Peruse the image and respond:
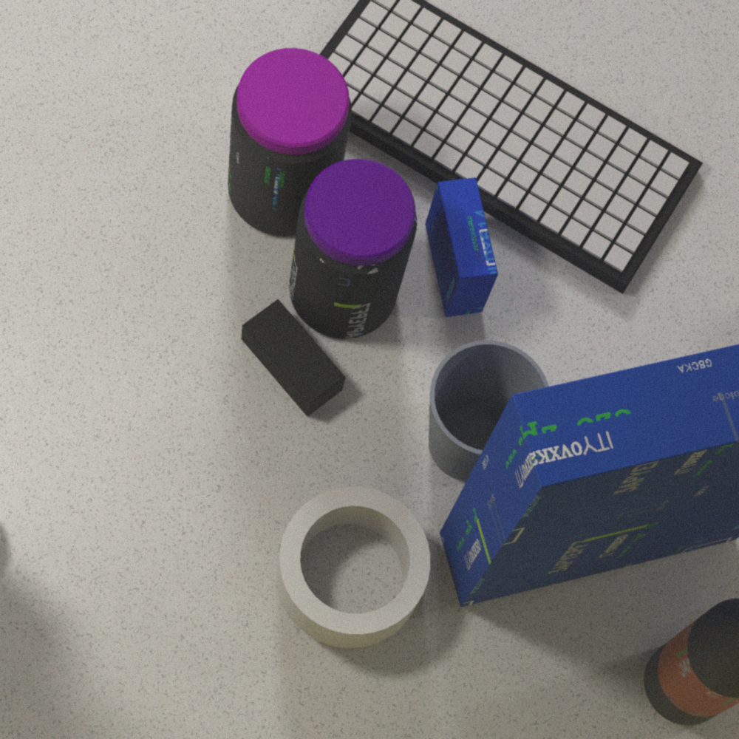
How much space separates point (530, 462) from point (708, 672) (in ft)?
0.750

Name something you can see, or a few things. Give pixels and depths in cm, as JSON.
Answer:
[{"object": "keyboard", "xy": [509, 135], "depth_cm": 136.0}]

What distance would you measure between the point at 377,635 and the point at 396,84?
0.441 metres

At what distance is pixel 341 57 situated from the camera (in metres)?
1.369

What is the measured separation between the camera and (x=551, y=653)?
123.8 centimetres

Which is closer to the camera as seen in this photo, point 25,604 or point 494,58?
point 25,604

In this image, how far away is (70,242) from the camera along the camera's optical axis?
1.311 metres

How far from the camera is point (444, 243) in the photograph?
1.283 m

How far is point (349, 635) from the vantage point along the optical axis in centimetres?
118.4

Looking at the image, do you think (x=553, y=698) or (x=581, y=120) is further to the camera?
(x=581, y=120)

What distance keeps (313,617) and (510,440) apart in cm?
24.8

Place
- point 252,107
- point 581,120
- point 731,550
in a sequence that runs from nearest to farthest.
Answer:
point 252,107
point 731,550
point 581,120

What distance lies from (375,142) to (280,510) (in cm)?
30.3

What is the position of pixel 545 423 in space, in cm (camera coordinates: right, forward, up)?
(9.8, 97.5, -3.0)

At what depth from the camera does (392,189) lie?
1.188 meters

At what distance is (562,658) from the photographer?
1.237 meters

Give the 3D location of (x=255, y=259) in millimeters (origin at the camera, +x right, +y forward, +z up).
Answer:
(-86, 1320, 83)

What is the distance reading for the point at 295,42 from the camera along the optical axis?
1.389 meters
